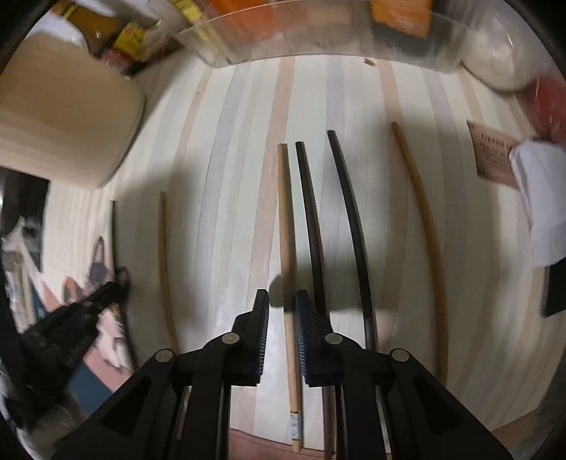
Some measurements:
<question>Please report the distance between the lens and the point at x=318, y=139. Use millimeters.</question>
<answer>It's roughly 160mm from the lens.</answer>
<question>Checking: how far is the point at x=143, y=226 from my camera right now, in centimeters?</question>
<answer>Its depth is about 21cm.</answer>
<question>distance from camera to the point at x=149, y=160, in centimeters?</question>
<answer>The depth is 21cm.</answer>
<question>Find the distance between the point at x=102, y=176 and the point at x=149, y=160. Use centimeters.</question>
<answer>Approximately 10cm.</answer>
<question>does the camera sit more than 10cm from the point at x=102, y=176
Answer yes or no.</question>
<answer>Yes.</answer>
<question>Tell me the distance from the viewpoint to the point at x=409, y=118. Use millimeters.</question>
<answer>Roughly 140mm.</answer>
